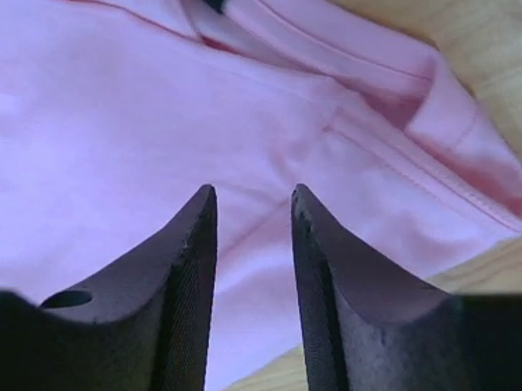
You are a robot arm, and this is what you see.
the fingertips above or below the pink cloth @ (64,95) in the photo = below
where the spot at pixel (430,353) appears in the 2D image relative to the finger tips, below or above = below
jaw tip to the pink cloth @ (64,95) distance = 11 centimetres
